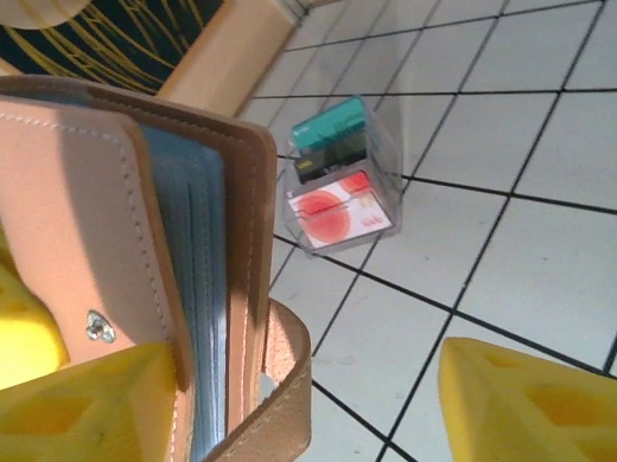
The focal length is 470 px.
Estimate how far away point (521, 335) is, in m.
0.296
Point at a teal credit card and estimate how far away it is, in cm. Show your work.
Position in the image: (344, 119)
Opposite edges: (323, 112), (336, 139)
Apparent span = √((336 - 323)² + (139 - 112)²) = 30 px
Actual span ≈ 2.9 cm
Distance = focal length × actual span / apparent span = 470 × 2.9 / 30 = 45.4 cm
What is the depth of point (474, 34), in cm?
48.7
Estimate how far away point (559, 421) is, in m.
0.071
